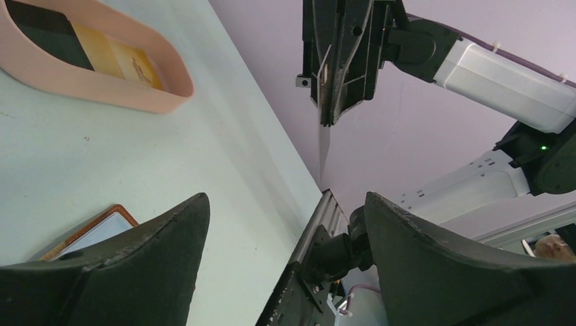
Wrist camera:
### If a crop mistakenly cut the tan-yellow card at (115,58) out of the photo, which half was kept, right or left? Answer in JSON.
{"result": "right"}

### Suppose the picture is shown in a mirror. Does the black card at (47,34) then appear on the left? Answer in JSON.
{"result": "no"}

